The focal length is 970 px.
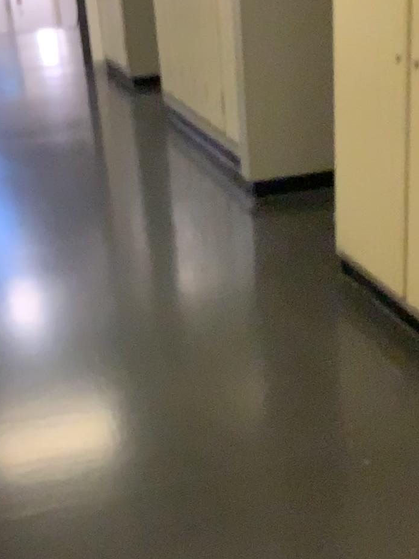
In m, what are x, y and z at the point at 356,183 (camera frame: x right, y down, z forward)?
(0.55, -0.35, 3.61)

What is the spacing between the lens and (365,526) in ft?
7.80

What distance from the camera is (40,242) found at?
15.2 feet

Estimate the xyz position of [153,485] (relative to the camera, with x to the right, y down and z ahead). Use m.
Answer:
(-0.15, 0.56, 2.62)

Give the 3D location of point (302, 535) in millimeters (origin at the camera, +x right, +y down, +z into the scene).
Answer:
(230, 634, 2367)

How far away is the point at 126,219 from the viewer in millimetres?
4832

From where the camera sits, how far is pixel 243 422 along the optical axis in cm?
291

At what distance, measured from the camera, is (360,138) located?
138 inches

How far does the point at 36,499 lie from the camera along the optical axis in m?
2.59

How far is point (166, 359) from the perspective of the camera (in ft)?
11.0

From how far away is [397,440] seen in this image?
9.00ft

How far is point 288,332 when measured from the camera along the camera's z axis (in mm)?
3516
